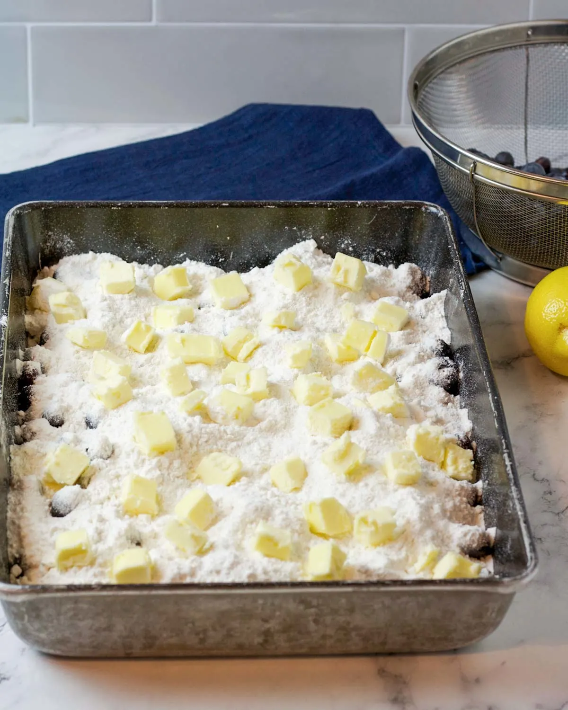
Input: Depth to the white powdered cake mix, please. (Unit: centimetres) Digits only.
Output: 62.1
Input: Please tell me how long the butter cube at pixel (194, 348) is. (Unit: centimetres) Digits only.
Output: 2.7
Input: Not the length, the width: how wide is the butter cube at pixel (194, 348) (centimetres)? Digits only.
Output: 1.4
